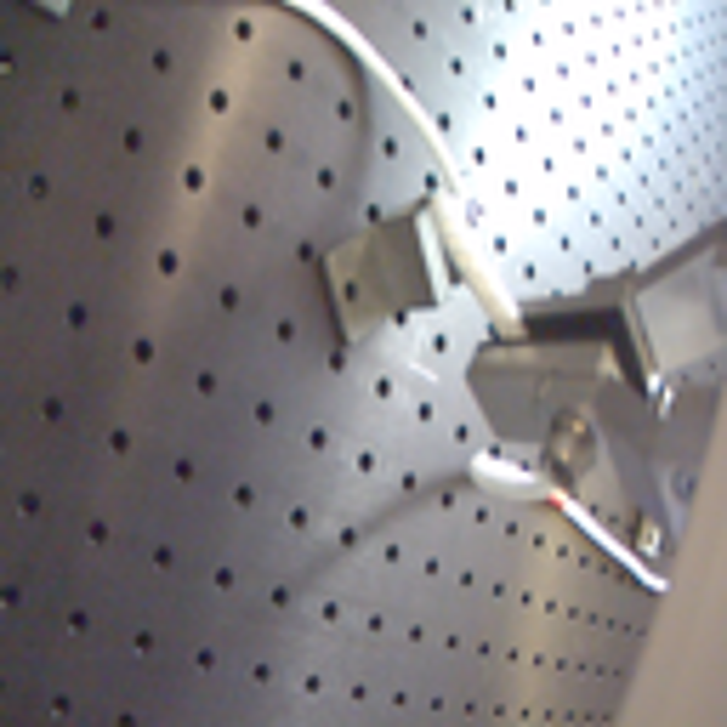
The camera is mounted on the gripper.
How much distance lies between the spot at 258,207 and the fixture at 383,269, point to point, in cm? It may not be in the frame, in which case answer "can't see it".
5.4 cm
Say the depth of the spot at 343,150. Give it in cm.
23.8 cm
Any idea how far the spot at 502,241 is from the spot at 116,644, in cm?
22.4 cm
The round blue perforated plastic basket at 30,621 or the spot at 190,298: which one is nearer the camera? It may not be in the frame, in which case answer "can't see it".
can't see it
